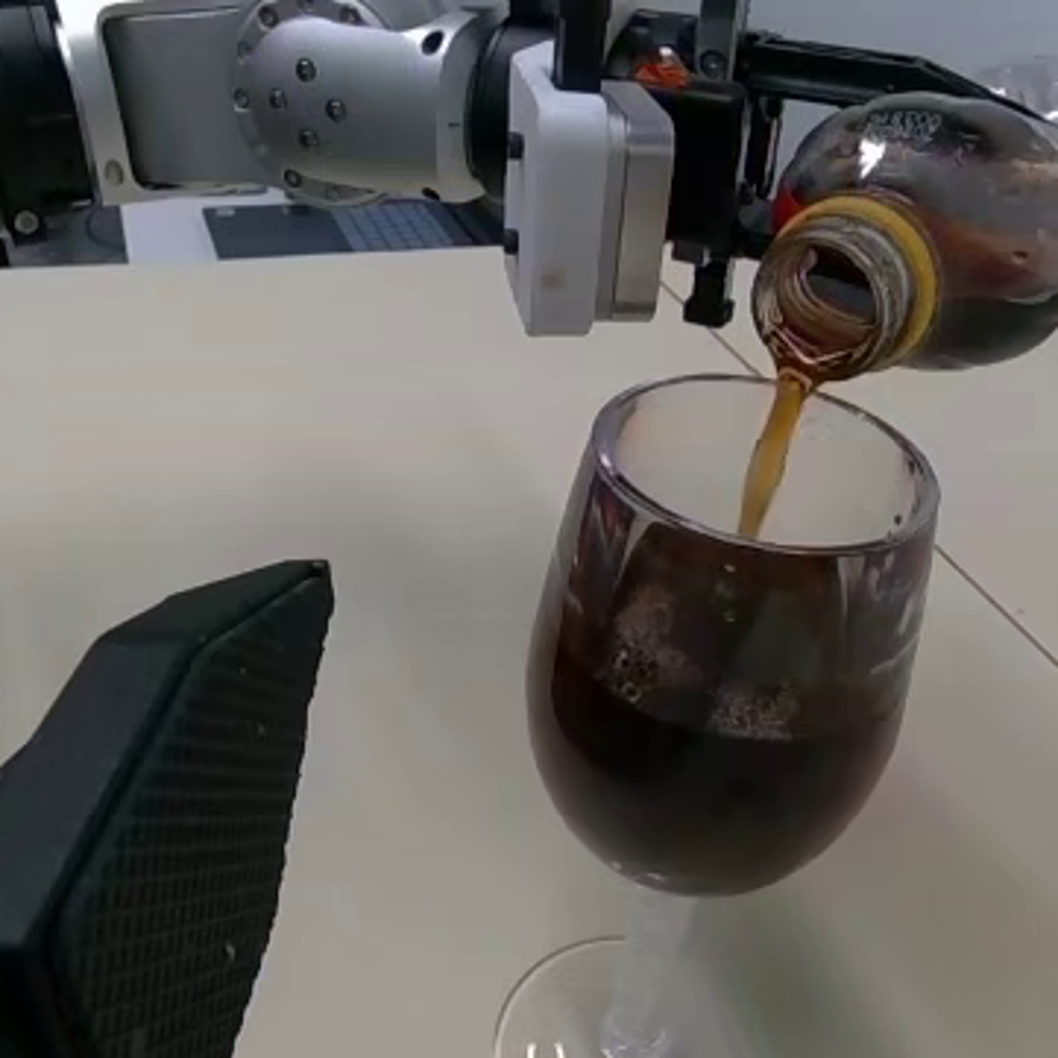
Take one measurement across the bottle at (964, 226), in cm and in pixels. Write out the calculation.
Real size ≈ 5.4 cm
Opposite edges: (930, 95), (999, 361)
Size in pixels = sqrt((999 - 930)^2 + (361 - 95)^2) = 275 px
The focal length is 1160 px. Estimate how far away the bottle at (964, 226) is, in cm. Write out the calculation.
Distance = focal length * real size / size in pixels = 1160 * 5.4 / 275 = 22.8 cm
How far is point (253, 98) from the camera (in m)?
0.290
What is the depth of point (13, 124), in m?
0.284
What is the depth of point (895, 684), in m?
0.203
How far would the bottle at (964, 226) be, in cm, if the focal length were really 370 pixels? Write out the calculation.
Distance = focal length * real size / size in pixels = 370 * 5.4 / 275 = 7.3 cm
